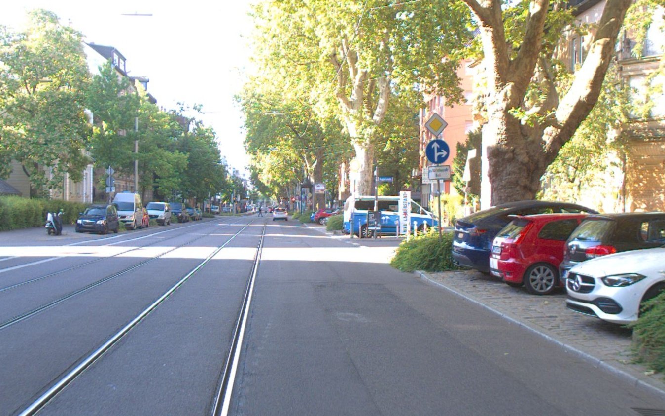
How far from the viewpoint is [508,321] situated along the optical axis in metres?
11.7

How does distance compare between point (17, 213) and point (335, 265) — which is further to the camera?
point (17, 213)

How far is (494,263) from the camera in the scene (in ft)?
50.4

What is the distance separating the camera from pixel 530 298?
13659 mm

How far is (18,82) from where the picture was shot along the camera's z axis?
164 feet

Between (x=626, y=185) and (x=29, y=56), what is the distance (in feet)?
119

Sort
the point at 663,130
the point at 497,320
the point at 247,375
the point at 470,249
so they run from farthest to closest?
1. the point at 663,130
2. the point at 470,249
3. the point at 497,320
4. the point at 247,375

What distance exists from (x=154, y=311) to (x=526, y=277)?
272 inches

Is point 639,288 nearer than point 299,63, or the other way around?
point 639,288

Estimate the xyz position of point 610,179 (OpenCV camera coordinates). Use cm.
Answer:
(1315, -130, 3849)

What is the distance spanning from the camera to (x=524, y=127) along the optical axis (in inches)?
813

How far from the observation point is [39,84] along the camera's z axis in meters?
50.5

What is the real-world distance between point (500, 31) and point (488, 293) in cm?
826

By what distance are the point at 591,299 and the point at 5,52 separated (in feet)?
154

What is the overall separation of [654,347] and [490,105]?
12.6 meters

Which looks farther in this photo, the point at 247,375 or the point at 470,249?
the point at 470,249

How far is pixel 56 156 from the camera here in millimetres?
48776

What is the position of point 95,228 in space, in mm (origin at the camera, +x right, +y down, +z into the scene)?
(-13119, 1107, 43579)

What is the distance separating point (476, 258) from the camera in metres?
16.9

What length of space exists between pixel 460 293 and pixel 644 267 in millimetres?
5473

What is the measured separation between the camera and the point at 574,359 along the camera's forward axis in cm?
884

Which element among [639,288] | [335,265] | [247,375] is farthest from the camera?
[335,265]

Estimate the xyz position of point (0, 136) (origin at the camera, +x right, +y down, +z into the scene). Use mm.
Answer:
(-20195, -4117, 47513)
